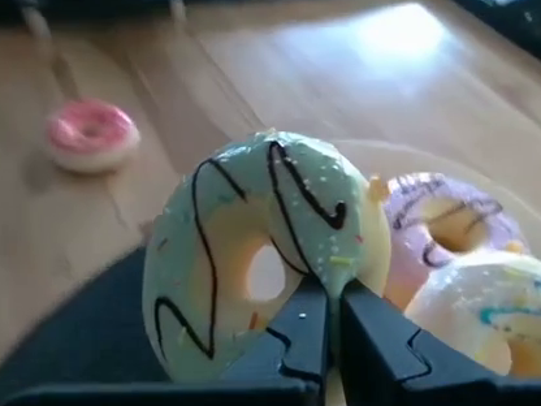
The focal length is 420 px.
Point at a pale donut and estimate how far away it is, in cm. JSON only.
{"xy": [277, 193], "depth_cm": 11.4}
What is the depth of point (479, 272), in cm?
15.4
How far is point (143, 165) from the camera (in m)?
0.245
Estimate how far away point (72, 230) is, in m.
0.209
